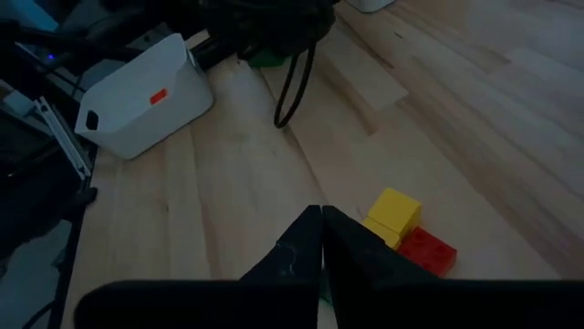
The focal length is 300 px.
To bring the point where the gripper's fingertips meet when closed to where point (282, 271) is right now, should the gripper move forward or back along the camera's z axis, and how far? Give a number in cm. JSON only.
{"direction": "back", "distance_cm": 4.9}

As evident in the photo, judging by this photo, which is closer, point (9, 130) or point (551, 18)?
point (551, 18)

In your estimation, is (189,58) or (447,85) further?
(189,58)

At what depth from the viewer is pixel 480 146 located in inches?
10.29

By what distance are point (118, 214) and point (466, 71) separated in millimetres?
469

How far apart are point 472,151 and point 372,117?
4.17 inches

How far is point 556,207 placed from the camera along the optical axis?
0.213 m

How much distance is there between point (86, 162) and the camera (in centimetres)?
50.7

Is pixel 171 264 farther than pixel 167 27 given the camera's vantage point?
No

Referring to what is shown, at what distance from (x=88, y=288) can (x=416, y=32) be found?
51.6 cm

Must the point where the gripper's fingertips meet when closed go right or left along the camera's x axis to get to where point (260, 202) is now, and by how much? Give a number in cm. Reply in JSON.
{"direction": "left", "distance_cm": 4.8}

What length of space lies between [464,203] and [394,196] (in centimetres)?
5.9

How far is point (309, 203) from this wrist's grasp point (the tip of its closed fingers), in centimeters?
18.9

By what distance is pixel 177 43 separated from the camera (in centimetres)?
49.9

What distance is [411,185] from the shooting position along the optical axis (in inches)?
10.47

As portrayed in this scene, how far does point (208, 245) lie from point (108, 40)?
761 mm

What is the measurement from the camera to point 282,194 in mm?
318

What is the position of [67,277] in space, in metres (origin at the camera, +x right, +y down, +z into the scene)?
(-0.289, 0.142, 0.373)

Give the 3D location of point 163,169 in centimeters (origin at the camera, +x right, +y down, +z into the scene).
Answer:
(-18.9, 0.5, 42.6)

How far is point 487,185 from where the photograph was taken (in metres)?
0.240

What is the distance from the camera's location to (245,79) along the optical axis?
1.576 feet

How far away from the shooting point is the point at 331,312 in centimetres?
23.2

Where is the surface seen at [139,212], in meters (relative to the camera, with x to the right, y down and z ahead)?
(-0.208, 0.062, 0.393)

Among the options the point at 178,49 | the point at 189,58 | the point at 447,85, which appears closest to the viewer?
the point at 447,85

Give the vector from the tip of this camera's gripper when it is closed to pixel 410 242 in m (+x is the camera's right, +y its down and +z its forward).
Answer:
(0.074, 0.038, 0.109)

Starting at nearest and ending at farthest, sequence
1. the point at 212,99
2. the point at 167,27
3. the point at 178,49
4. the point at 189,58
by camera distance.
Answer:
the point at 189,58 → the point at 212,99 → the point at 178,49 → the point at 167,27

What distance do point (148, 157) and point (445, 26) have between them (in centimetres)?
45.6
